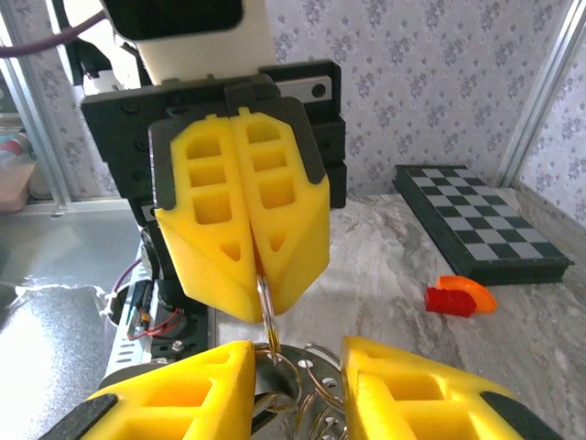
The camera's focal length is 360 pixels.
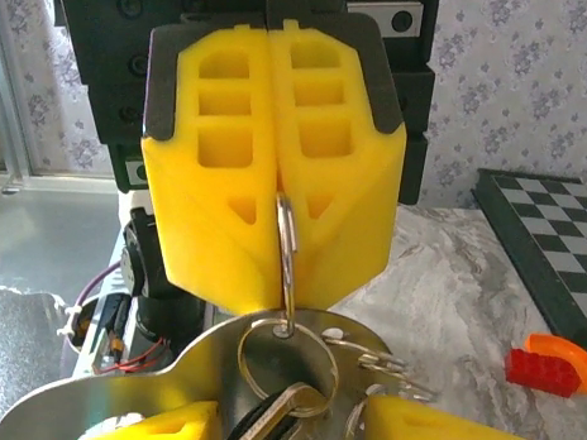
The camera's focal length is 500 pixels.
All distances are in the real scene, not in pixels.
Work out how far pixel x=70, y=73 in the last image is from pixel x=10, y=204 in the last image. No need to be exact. My estimate is 20 centimetres.
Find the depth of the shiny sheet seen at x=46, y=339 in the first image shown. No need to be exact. It's about 46 centimetres away.
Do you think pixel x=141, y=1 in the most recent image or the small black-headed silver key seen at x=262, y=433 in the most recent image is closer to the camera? The small black-headed silver key seen at x=262, y=433 in the most recent image is closer.
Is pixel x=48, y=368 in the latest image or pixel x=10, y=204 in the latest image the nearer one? Looks like pixel x=48, y=368 in the latest image.
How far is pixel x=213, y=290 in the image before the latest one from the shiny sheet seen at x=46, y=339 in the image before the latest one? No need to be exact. Estimated: 49 centimetres.
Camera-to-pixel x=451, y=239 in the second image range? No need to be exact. Somewhere near 72 centimetres.
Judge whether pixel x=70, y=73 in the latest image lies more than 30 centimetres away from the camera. yes
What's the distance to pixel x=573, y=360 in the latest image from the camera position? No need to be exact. Looks like 52 centimetres.
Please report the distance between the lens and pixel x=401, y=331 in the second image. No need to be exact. Maybe 55 centimetres.
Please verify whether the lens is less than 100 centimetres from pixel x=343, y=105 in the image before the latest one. yes
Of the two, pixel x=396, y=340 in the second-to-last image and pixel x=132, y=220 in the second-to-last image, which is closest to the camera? Pixel x=396, y=340 in the second-to-last image is the nearer one.
